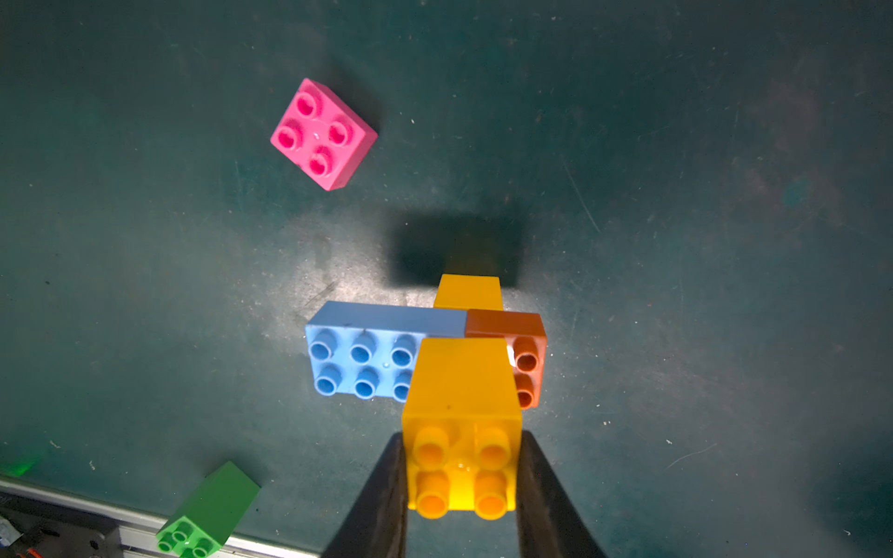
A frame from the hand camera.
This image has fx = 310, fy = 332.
[request] Taking error as where the robot ended minus where it should be, in image x increasing rightward: if it should be at the pink brick near [323, 134] but ended at the orange brick near [526, 362], is the error positive or negative?
[reply] positive
[request] If this photo were rotated 90 degrees counterclockwise, would the blue bar be below or above the orange brick near [526, 362]?
[reply] below
[request] Scanning this photo from top to bottom, which of the pink brick near [323, 134] or the blue bar do you reach last?
[reply] the blue bar
[request] From the camera's perspective, should a hand pushing the pink brick near [323, 134] sideways away from the gripper start on its right or left side?
[reply] right
[request] Sorting by position in the frame with the highest in the image listed first, which of the pink brick near [323, 134] or the top yellow brick near [462, 386] comes first?
[reply] the pink brick
